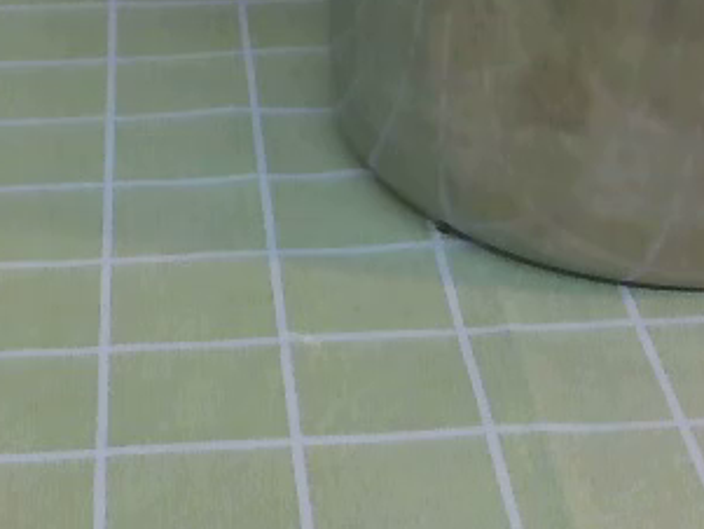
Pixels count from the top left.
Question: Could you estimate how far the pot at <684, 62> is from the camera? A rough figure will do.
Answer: I'd estimate 0.36 m.

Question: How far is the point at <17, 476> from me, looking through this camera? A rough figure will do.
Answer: Estimated at 0.34 m.

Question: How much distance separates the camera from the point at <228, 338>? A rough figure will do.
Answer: 0.39 m, roughly.

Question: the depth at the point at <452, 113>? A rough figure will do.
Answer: Roughly 0.41 m.

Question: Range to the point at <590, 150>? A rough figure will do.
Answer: Around 0.38 m.

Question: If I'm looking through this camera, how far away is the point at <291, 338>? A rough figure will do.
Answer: It's roughly 0.39 m from the lens.

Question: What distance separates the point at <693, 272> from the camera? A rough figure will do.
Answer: Approximately 0.40 m.

